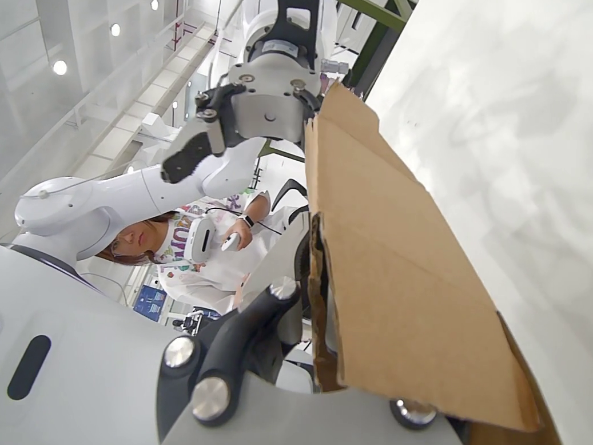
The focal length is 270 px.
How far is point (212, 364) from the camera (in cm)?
6.1
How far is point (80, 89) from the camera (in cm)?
407.5
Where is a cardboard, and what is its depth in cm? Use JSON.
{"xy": [418, 326], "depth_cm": 7.1}
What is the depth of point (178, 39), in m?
5.52
